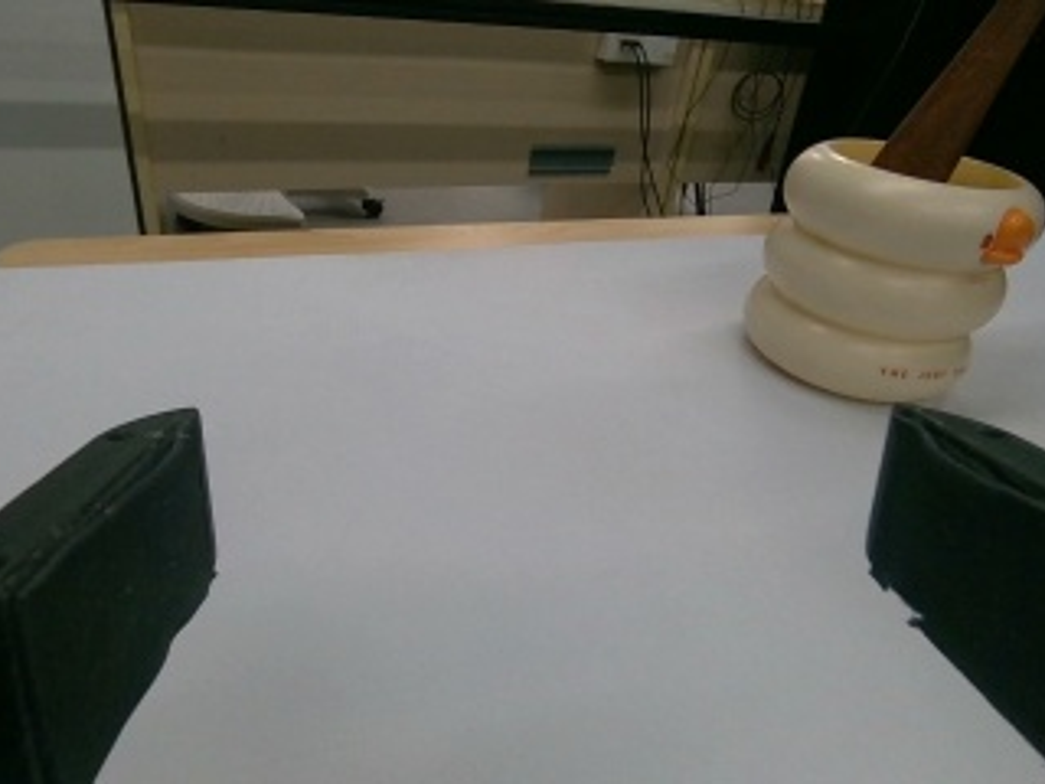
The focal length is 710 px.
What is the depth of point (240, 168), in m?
1.359
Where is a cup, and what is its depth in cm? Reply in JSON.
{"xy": [880, 279], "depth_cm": 29.5}
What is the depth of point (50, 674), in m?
0.060
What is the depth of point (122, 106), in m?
1.203
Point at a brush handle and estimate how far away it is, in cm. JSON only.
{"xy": [955, 89], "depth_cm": 30.2}
